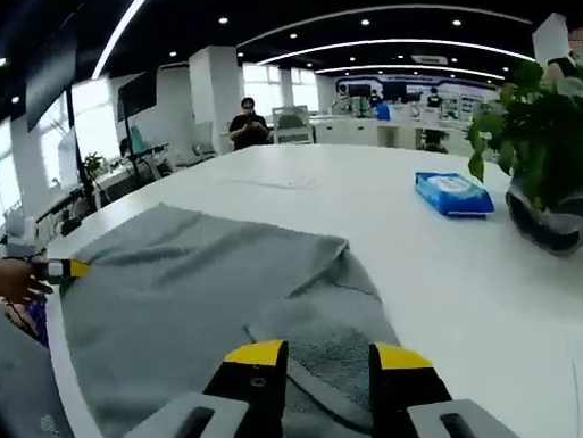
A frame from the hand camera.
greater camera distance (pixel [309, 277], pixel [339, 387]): pixel [309, 277]
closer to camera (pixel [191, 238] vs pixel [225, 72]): pixel [191, 238]
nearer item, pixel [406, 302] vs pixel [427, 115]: pixel [406, 302]
